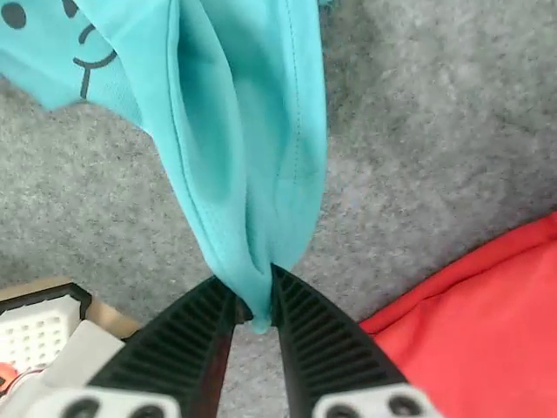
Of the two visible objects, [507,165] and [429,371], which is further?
[429,371]

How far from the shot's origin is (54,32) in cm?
17.8

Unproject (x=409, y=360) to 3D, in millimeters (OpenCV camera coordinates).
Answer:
(77, 95, 246)

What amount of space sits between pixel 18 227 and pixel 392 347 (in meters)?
0.23

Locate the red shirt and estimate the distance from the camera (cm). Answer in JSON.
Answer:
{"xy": [486, 295], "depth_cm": 22.2}

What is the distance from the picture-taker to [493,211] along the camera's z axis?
22.1 cm

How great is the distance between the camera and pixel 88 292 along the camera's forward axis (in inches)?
9.69

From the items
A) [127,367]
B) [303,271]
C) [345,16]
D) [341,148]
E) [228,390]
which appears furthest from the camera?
[228,390]

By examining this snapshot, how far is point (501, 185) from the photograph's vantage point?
21.4 centimetres

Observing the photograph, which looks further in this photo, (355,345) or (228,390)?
(228,390)

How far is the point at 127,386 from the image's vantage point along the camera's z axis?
0.260 feet

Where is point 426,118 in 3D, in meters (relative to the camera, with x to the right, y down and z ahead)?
(0.071, -0.046, 0.200)

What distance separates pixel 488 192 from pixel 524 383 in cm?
13.3

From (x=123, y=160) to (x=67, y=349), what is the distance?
10.8cm

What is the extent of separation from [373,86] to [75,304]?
0.22m

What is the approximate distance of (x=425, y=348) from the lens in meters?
0.24

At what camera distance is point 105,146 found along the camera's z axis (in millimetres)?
207

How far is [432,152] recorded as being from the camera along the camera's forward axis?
8.16 inches
